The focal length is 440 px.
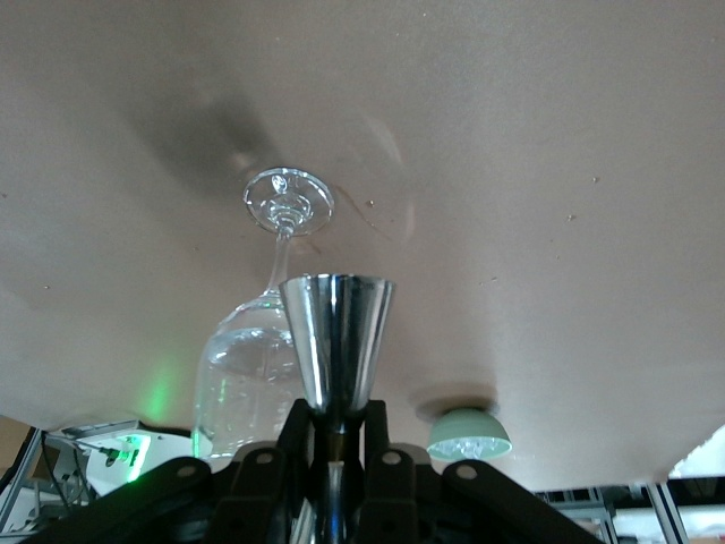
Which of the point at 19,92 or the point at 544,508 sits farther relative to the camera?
the point at 19,92

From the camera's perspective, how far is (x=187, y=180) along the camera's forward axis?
1.052ft

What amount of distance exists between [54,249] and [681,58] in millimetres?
484

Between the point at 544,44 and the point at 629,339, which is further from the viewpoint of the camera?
the point at 629,339

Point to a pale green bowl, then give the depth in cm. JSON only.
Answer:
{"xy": [469, 435], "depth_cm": 64.6}

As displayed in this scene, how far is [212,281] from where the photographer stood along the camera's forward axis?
42.1cm

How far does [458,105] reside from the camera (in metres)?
0.274

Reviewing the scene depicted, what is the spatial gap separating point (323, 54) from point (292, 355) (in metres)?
0.170

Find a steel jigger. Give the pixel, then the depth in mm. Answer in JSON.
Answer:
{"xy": [339, 330], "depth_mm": 138}

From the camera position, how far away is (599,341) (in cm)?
52.7

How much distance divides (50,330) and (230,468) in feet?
1.602

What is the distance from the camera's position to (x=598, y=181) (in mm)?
325

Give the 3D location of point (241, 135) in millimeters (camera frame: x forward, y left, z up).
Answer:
(291, 83, 94)

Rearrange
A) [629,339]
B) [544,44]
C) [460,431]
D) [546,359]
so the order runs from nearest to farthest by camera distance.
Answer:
[544,44] < [629,339] < [546,359] < [460,431]

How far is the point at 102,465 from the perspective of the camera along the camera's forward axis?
0.759 meters

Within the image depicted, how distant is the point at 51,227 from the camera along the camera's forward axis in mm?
358

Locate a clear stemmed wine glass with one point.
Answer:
[242,374]

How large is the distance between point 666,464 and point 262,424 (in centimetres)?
115.0

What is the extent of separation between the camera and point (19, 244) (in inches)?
14.73

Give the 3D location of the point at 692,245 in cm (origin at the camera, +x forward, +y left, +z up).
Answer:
(38.4, -28.8, 2.8)
